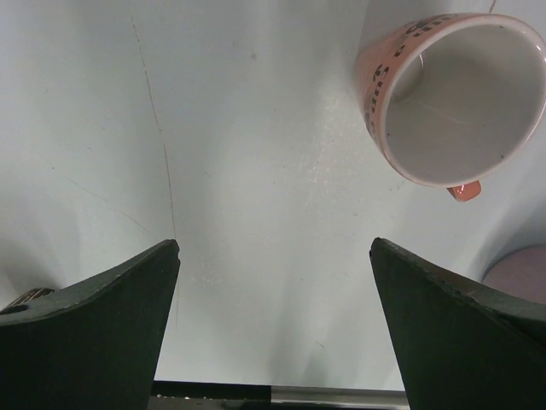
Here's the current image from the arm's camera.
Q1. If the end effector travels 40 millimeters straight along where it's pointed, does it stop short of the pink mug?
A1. Yes

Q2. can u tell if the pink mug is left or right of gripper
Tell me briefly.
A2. The answer is right.

